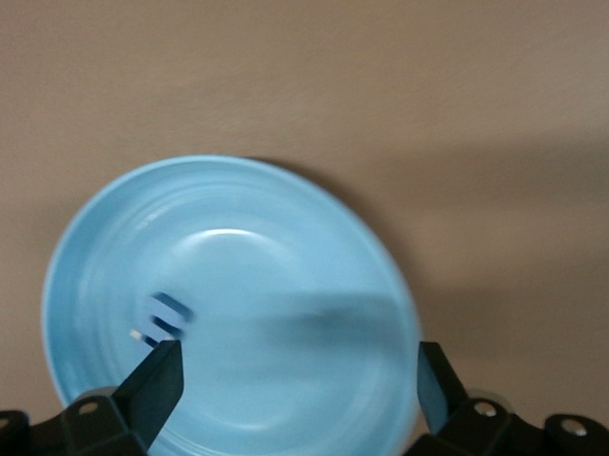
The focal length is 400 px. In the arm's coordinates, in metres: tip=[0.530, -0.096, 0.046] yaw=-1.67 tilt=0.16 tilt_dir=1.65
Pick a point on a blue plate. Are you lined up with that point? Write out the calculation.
Blue plate: pixel (301, 230)
Where the gripper would land: (319, 320)
Offset right in the image ≈ -0.008 m
Offset up in the image ≈ 0.048 m
Image right, in the arm's axes = (cos(yaw), sin(yaw)) = (cos(-1.67), sin(-1.67)) = (-0.099, -0.995)
Image up, in the arm's axes = (-sin(yaw), cos(yaw)) = (0.995, -0.099)
Move = offset right × image right + offset up × image up = -0.008 × (-0.099, -0.995) + 0.048 × (0.995, -0.099) = (0.049, 0.003) m
Target = tip + move = (0.530, -0.096) + (0.049, 0.003) = (0.579, -0.093) m
Distance to move = √(0.049² + 0.003²) = 0.049 m
Lined up (within 0.02 m)? 0.049 ≥ 0.02, so no
